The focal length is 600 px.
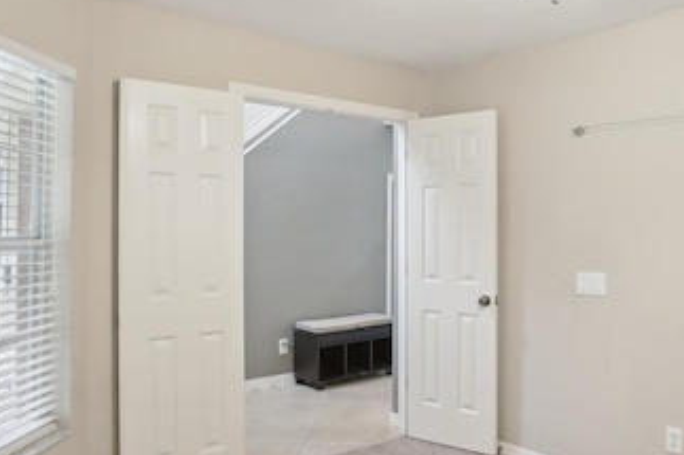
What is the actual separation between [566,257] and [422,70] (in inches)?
64.0

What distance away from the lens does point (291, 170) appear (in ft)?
18.2

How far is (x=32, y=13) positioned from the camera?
2419mm

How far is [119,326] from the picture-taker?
2.87 meters

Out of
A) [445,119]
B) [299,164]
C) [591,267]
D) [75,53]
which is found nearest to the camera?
[75,53]

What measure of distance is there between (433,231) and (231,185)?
4.67ft

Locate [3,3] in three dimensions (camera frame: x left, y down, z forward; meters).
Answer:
(1.25, -0.83, 2.26)

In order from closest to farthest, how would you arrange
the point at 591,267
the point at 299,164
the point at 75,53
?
the point at 75,53 < the point at 591,267 < the point at 299,164

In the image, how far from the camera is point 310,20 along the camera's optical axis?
10.3 feet

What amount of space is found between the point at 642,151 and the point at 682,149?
0.20 metres

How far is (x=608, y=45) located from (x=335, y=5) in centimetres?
151

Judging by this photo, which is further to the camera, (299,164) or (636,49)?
(299,164)

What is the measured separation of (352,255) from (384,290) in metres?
0.56

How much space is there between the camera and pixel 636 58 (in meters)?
3.08

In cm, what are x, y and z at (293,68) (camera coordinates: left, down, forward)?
(28, -93, 351)

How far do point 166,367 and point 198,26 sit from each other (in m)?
1.76

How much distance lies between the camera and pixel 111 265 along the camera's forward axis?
9.52 feet

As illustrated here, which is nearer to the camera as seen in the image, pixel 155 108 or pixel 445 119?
pixel 155 108

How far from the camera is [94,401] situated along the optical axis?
285cm

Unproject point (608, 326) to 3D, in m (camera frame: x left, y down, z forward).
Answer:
(-1.44, 0.53, 3.19)

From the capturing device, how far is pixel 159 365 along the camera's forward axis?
9.80 feet

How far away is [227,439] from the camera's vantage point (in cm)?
319

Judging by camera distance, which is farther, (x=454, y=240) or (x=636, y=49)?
(x=454, y=240)
